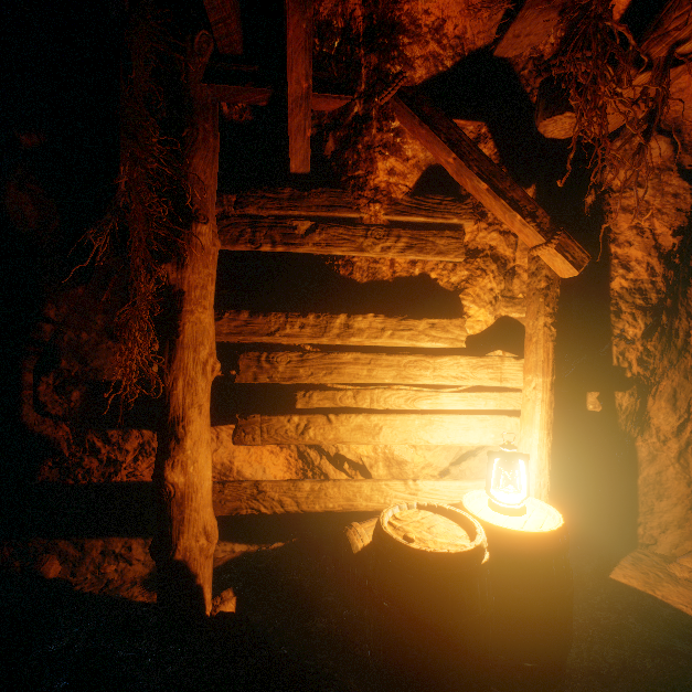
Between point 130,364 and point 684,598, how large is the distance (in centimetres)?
475

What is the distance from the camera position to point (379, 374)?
282 centimetres

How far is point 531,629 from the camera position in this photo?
1953mm

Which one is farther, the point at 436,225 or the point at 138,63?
the point at 436,225

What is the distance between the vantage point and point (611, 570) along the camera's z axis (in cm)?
340

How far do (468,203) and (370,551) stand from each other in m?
2.75

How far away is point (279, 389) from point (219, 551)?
166 cm

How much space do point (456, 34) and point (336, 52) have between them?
2.58 feet

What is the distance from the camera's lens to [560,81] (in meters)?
2.32

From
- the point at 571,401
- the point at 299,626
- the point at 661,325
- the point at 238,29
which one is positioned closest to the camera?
the point at 238,29

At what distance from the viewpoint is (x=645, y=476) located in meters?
3.71

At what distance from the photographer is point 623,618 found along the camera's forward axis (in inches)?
112

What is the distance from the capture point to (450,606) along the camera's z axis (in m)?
1.74

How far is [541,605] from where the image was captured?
1.95 meters

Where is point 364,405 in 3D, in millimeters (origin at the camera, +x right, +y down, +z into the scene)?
(150, 476, 2823)

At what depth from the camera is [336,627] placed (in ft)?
8.09

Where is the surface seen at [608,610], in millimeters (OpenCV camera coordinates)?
(2187, 2206, 2956)

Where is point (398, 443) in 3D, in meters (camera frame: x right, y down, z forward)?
(0.43, 0.78, 2.85)

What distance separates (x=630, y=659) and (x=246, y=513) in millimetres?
2868

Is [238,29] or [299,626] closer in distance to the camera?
[238,29]

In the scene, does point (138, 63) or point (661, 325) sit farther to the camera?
point (661, 325)

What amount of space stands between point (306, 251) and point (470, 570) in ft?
7.58

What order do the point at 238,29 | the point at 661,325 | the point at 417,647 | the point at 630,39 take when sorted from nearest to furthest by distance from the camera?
the point at 417,647 < the point at 630,39 < the point at 238,29 < the point at 661,325
